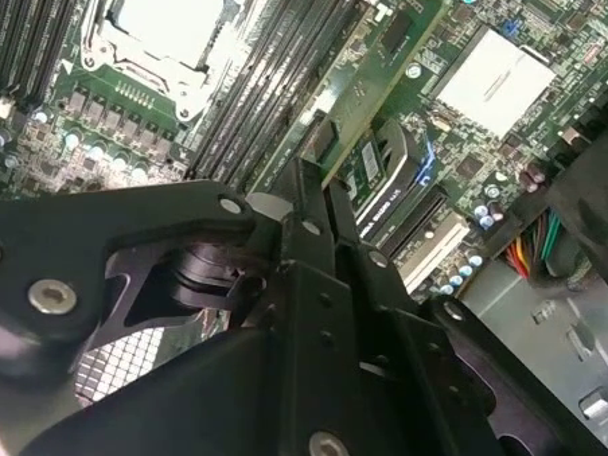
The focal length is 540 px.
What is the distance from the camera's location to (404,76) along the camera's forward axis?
0.278 metres

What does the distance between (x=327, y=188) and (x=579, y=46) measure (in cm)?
18.8

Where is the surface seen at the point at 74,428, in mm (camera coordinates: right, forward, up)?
(-27, 61, -24)

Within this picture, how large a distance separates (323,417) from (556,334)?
241mm

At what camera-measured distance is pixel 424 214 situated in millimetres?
317

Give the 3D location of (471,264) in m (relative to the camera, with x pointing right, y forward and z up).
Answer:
(0.104, 0.337, -0.023)

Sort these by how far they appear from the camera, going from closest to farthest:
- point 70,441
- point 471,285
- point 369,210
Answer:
point 70,441 → point 369,210 → point 471,285

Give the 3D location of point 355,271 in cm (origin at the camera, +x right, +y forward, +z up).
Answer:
(1.3, 13.2, -1.1)

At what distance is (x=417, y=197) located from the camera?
1.045ft

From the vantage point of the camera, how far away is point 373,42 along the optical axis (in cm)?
27.0

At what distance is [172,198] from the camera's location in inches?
4.28

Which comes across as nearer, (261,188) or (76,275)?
(76,275)

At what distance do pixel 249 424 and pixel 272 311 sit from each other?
0.084 feet

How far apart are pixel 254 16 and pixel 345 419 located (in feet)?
0.755

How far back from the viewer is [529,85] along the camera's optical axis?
272mm

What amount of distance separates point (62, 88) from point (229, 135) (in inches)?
3.71

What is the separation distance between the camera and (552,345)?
0.900 ft

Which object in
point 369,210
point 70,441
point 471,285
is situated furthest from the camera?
point 471,285

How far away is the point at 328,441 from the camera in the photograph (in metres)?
0.068

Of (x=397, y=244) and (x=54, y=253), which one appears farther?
(x=397, y=244)

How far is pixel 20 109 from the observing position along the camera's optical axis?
27.4cm

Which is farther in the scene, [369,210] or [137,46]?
[137,46]

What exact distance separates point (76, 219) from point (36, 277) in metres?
0.016
